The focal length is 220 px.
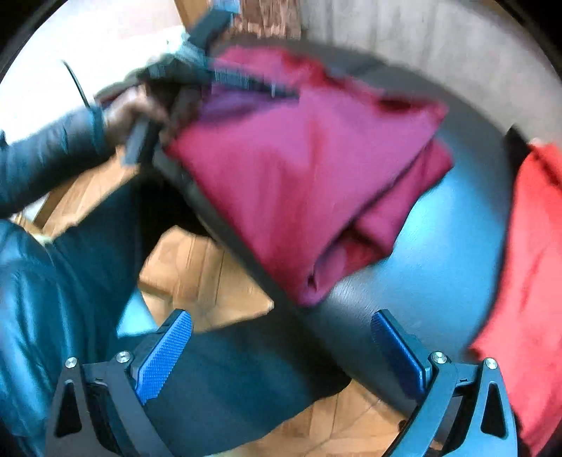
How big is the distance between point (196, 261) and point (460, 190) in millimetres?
988

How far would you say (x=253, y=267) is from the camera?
19.5 cm

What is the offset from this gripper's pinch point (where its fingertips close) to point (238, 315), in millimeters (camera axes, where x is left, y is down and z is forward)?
(182, 248, 702)

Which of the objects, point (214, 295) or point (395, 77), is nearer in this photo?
point (395, 77)

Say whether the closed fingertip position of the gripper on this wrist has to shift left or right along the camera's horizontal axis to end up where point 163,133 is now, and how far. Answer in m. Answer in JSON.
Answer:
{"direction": "left", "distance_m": 0.113}

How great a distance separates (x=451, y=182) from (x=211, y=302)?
2.947ft

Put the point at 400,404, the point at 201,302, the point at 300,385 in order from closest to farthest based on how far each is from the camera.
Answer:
the point at 400,404
the point at 300,385
the point at 201,302

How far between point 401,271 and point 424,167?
0.118 m

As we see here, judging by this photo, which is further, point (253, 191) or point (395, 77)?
point (395, 77)

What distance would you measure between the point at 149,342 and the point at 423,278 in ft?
0.700

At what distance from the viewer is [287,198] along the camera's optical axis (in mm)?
173

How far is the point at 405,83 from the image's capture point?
285 mm

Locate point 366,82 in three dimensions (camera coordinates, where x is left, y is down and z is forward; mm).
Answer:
(-148, -289, 285)

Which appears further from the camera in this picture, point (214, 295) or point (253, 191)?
point (214, 295)

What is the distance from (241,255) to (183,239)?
925mm

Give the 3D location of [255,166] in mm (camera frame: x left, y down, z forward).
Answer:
(24, -68, 180)

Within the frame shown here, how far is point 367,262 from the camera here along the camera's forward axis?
0.586ft

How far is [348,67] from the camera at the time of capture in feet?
1.037

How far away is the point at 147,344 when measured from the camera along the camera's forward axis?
75mm

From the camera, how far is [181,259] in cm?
96.4

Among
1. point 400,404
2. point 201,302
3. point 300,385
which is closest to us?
point 400,404

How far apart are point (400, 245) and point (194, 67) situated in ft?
0.807

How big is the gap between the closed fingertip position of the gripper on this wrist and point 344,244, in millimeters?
80

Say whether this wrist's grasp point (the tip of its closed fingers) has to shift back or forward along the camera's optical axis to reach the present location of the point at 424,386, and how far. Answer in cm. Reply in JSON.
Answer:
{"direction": "back", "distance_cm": 7.6}

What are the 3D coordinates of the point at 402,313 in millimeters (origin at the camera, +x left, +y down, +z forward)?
(-104, 60, 163)

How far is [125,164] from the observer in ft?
0.518

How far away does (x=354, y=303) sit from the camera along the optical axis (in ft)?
0.566
